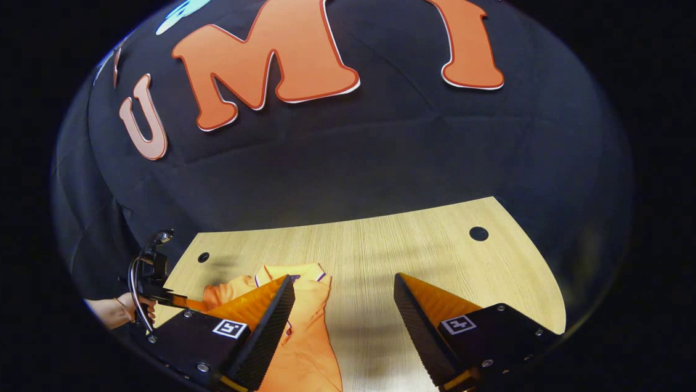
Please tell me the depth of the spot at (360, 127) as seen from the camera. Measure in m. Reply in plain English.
0.355 m.
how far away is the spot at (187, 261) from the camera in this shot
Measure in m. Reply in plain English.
0.483 m.
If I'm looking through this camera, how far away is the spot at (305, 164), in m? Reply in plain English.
Maybe 0.422 m.
